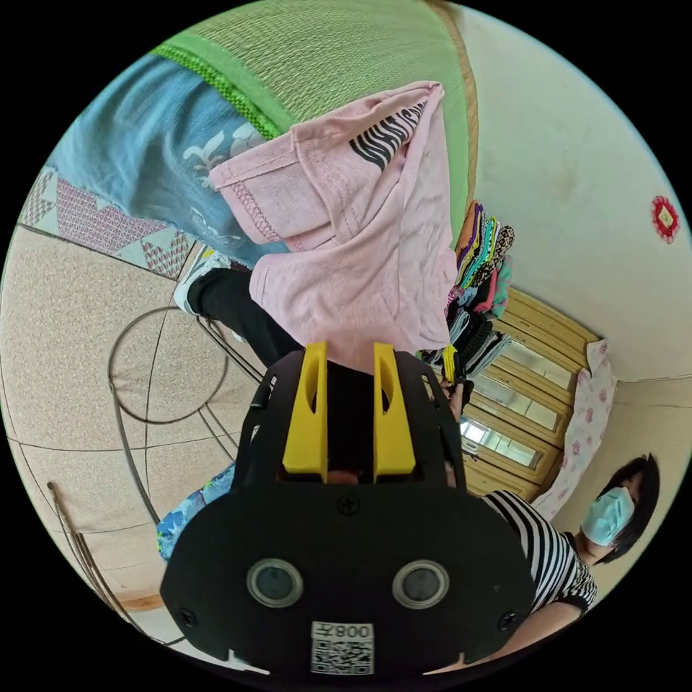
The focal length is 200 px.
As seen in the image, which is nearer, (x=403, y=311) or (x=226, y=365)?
(x=403, y=311)

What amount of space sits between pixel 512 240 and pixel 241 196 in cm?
116.9

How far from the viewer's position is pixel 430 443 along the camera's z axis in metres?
0.07

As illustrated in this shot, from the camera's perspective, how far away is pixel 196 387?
0.64 meters

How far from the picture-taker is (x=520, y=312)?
4.101 feet

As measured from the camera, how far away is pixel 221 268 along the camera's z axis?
0.44m

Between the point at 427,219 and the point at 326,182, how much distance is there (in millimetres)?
254

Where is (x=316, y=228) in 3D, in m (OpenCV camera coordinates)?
(-0.023, -0.088, 0.128)

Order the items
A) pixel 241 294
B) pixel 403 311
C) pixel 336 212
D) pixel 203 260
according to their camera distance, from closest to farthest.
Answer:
pixel 336 212, pixel 403 311, pixel 241 294, pixel 203 260

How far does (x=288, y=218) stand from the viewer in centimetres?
11.6

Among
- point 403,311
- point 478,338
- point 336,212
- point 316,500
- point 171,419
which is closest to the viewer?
point 316,500

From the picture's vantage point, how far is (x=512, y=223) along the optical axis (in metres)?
0.77

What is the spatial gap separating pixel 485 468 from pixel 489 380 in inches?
28.33

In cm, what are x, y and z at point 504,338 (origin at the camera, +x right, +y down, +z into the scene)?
(96.9, -8.6, 104.7)

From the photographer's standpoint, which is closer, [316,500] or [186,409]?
[316,500]

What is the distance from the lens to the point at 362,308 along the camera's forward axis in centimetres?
20.0

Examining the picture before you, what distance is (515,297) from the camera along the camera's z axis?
1.28 m

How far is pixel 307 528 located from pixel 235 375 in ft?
2.85

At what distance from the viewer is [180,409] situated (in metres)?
0.60

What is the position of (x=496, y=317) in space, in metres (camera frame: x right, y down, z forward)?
(0.912, -0.215, 1.059)

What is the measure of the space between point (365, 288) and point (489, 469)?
183.1cm

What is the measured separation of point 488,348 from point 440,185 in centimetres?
112.8

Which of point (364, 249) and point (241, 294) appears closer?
point (364, 249)
